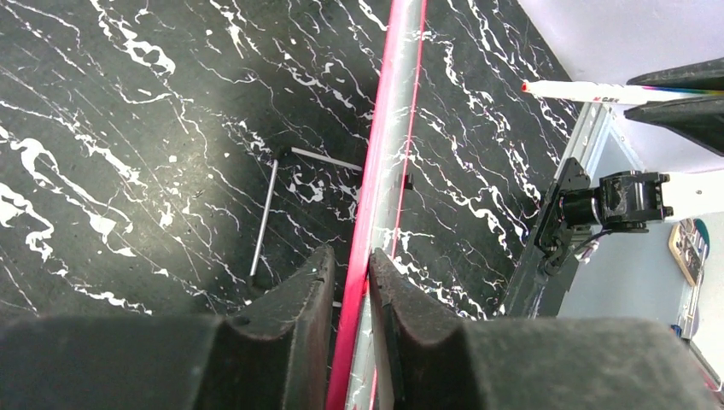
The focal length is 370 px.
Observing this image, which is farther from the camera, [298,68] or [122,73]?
[298,68]

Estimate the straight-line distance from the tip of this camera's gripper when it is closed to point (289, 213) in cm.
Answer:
24.6

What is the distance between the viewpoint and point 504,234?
1.811ft

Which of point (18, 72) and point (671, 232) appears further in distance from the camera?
point (671, 232)

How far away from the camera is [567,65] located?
69.6 centimetres

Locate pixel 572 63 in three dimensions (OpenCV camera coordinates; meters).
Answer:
(0.413, -0.276, 0.694)

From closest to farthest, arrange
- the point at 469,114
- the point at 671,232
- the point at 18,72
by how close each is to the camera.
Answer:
the point at 18,72 → the point at 469,114 → the point at 671,232

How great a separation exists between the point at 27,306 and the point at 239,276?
0.515 feet

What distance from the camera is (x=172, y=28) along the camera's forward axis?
1.140 feet

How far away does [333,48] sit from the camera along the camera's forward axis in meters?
0.44

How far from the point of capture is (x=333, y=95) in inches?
16.90

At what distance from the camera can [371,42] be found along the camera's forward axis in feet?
1.53

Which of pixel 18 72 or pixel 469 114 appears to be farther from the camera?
pixel 469 114

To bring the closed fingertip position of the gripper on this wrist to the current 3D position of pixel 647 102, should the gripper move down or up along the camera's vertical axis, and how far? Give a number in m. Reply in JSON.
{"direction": "up", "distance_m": 0.076}

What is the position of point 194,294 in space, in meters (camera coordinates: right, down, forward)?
(-0.145, 0.077, 0.332)

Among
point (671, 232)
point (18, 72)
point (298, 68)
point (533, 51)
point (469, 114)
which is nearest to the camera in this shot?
point (18, 72)

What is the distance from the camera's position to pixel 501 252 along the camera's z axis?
54.5 centimetres

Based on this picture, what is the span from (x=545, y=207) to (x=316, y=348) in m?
0.62

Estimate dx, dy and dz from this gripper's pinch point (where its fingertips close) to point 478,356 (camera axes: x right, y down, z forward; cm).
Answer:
(1.3, -0.5, -11.8)

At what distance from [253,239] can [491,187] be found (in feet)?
1.19

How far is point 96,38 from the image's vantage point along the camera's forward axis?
315 millimetres

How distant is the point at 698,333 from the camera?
0.86 m

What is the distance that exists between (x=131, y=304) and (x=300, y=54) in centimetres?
30.3

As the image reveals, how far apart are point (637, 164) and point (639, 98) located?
755mm

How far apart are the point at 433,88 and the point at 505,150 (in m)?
0.16

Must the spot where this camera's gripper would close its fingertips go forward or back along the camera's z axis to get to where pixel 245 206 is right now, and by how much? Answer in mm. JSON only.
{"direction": "forward", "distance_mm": 214}

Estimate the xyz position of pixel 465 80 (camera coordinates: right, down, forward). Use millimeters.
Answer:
(165, -191, 548)
